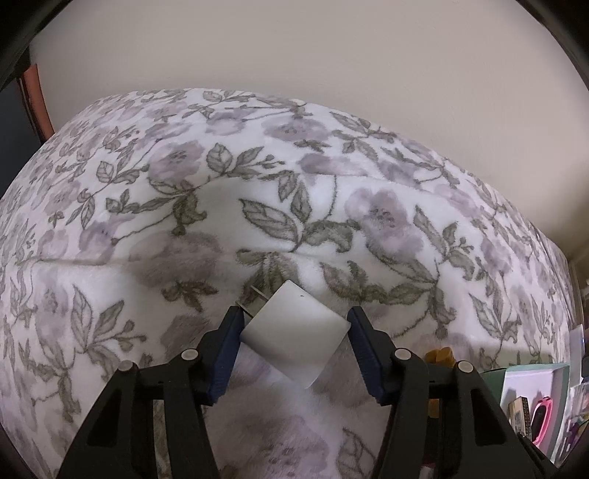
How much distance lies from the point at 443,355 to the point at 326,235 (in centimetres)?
11.4

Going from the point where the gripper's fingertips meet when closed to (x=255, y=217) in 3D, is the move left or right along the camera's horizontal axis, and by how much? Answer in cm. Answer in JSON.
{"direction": "left", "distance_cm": 2.8}

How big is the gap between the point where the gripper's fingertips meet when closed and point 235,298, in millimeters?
36

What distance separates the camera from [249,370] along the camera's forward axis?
114mm

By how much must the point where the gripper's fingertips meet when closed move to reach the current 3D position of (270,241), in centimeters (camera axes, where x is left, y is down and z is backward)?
(1.6, -4.2, -2.4)

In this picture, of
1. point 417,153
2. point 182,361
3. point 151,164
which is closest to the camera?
point 182,361

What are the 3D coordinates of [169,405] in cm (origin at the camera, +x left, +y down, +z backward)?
(3.7, 4.5, -4.8)

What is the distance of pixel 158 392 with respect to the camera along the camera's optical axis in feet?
0.193

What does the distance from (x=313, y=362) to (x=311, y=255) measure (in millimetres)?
75

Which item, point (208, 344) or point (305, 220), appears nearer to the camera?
point (208, 344)

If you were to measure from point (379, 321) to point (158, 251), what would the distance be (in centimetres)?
16.0

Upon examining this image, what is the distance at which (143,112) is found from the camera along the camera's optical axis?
249mm

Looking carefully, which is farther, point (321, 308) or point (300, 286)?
point (300, 286)

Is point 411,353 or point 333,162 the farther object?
point 333,162

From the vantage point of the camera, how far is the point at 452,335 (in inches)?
5.27

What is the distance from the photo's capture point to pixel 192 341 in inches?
4.64

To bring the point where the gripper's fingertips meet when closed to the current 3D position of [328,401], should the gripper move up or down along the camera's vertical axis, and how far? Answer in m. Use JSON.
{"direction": "down", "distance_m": 0.050}

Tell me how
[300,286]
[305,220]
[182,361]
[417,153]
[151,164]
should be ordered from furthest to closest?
1. [417,153]
2. [151,164]
3. [305,220]
4. [300,286]
5. [182,361]

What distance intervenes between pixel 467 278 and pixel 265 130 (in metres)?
0.255

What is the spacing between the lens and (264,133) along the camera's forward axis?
0.223 m

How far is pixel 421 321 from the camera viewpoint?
0.138 metres

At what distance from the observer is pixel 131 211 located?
0.156m

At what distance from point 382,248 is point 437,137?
0.234 m

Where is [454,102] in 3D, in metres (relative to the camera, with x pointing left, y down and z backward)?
(-0.221, -0.207, -0.198)

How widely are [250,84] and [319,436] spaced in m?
0.425

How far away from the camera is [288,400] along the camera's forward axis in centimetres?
10.8

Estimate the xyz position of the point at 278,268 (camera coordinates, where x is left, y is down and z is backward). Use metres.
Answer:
(0.009, 0.010, -0.139)
